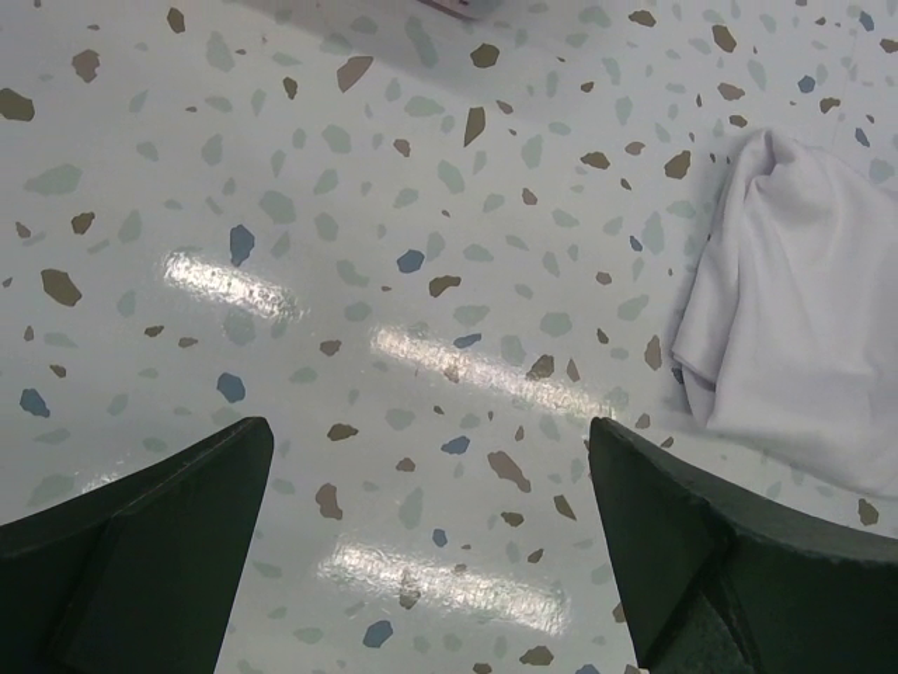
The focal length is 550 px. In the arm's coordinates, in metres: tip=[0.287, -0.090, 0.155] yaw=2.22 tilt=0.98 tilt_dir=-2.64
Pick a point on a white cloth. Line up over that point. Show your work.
White cloth: at (787, 343)
Spot straight below the gripper: (379, 421)
Offset right in the picture ≈ 0.265 m
Offset up in the picture ≈ 0.050 m
Picture right, in the arm's axes = (cos(yaw), sin(yaw)) = (cos(2.22), sin(2.22)) = (-0.605, 0.797)
Picture up, in the arm's axes = (-sin(yaw), cos(yaw)) = (-0.797, -0.605)
Move = offset right × picture right + offset up × picture up = 0.265 × (-0.605, 0.797) + 0.050 × (-0.797, -0.605) = (-0.200, 0.181) m
Goal = tip + move = (0.287, -0.090) + (-0.200, 0.181) = (0.087, 0.091) m
Distance to move = √((-0.200)² + 0.181²) = 0.270 m
Lined up before the move (within 0.02 m)? 0.270 ≥ 0.02, so no
